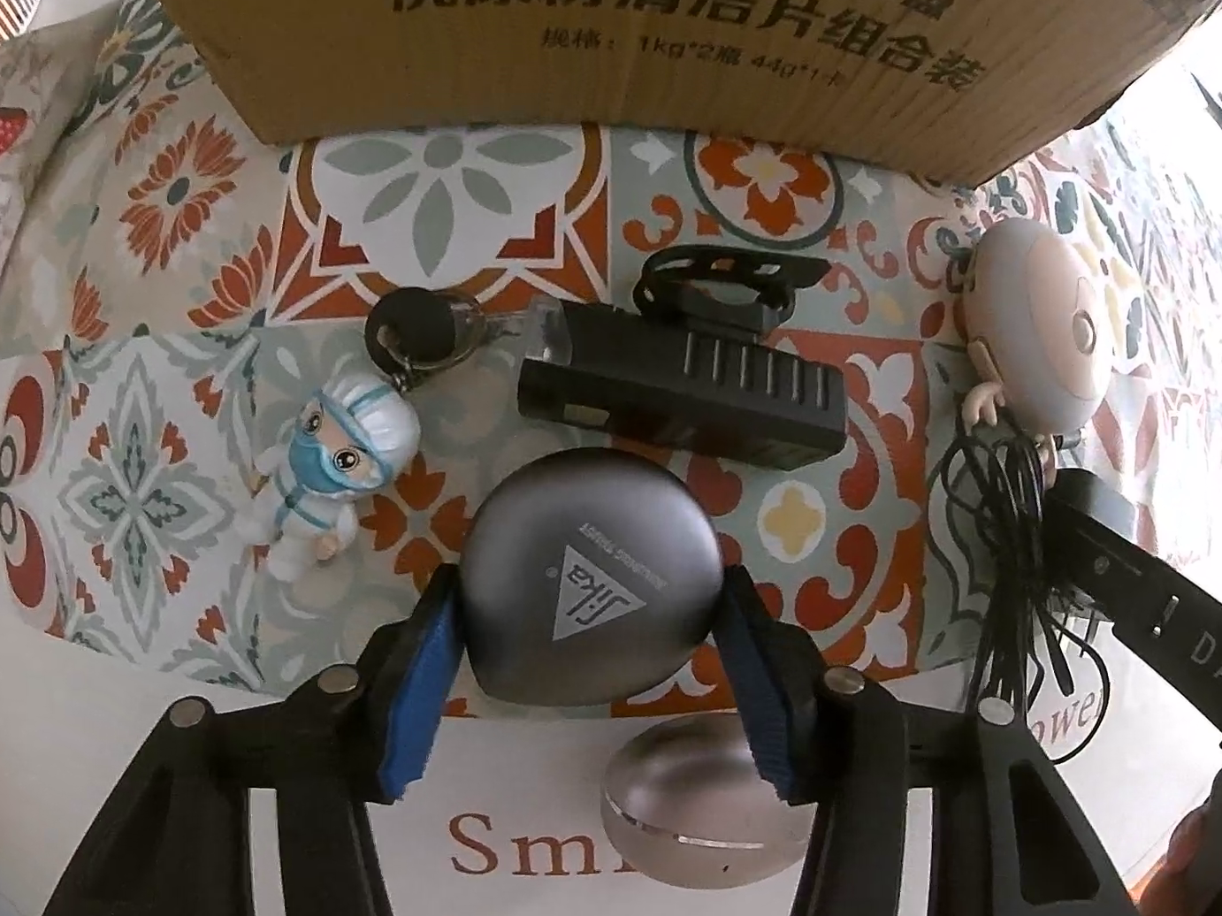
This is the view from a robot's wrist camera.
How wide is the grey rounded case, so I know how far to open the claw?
approx. 52 millimeters
